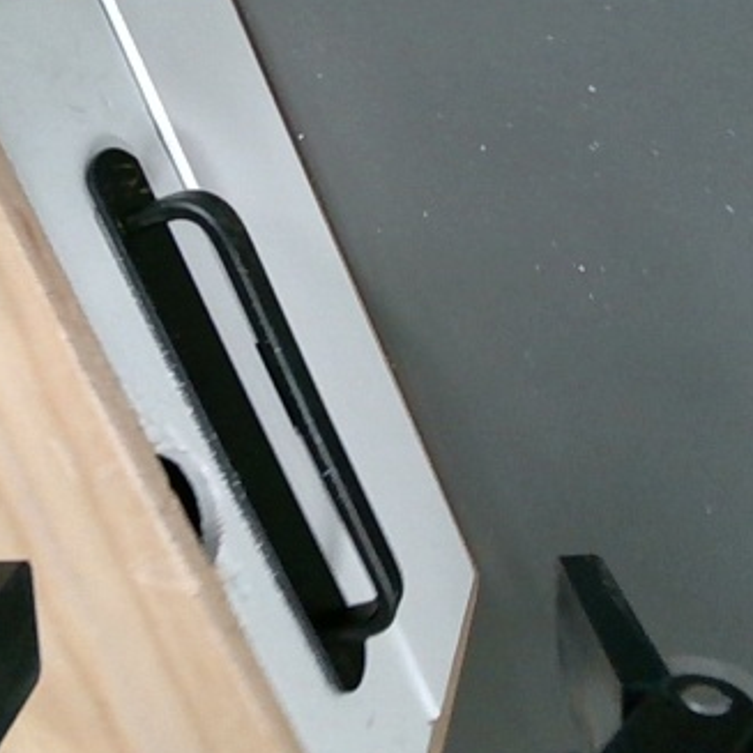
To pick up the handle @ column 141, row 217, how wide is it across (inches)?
1.4 inches or so.

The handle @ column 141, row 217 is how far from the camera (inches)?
It's 10.9 inches away.

